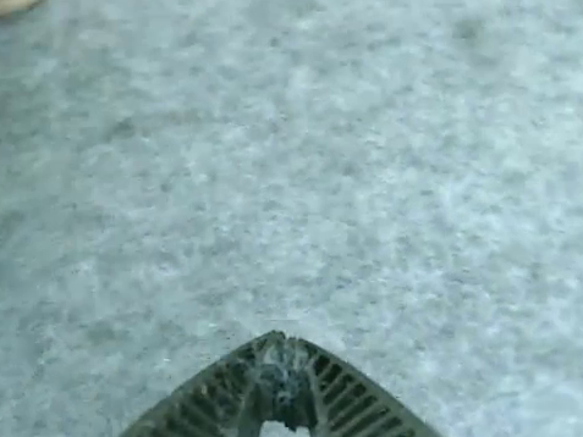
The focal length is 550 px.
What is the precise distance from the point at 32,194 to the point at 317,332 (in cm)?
9.0

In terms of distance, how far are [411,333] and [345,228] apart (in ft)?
0.114

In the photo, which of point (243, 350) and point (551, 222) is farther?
point (551, 222)

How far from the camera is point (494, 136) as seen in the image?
0.543 feet

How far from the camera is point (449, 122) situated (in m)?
0.167

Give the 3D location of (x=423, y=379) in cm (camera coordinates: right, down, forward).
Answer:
(3.5, 4.3, 14.4)

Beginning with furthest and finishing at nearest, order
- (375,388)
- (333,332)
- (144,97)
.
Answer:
(144,97)
(333,332)
(375,388)

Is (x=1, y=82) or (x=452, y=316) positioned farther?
(x=1, y=82)

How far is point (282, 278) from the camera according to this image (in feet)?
0.504

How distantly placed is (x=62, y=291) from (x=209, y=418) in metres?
0.074

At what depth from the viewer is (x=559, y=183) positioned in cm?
16.0

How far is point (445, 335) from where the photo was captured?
0.147m

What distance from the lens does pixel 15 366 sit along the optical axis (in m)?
0.148

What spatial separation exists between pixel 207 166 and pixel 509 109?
94 mm

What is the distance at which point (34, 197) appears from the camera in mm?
163

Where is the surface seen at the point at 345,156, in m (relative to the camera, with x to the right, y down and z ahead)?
(0.016, -0.018, 0.165)

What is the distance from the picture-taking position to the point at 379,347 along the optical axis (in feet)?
0.482

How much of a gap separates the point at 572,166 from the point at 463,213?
0.121ft

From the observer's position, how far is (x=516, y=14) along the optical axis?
0.179 m

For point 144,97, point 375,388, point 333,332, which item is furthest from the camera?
point 144,97

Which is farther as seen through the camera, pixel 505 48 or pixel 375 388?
pixel 505 48

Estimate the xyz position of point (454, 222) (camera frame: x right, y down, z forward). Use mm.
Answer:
(47, 1, 157)

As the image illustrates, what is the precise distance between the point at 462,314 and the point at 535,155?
2.14 inches
